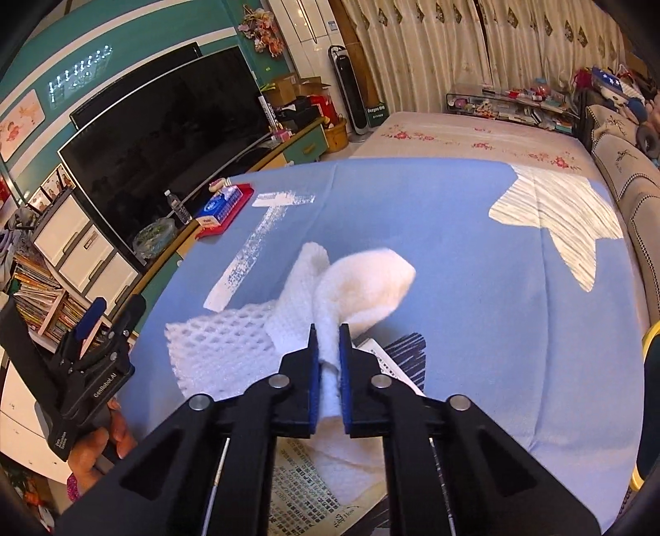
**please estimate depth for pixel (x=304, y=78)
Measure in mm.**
The distance from the camera to pixel (x=304, y=78) is 1791 millimeters.

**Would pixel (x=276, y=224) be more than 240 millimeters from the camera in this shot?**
Yes

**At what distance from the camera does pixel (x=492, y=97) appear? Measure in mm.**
In camera coordinates, pixel (x=492, y=97) has a depth of 1496 millimeters.

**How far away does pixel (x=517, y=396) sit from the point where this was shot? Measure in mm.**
The z-distance from the camera to pixel (x=517, y=396) is 126 millimeters.

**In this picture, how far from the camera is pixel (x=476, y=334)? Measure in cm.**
Pixel (x=476, y=334) is at a depth of 16.8 centimeters.

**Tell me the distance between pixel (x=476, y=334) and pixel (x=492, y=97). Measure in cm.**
The real-world distance between pixel (x=476, y=334) and pixel (x=492, y=97) is approximately 246.1 centimeters.

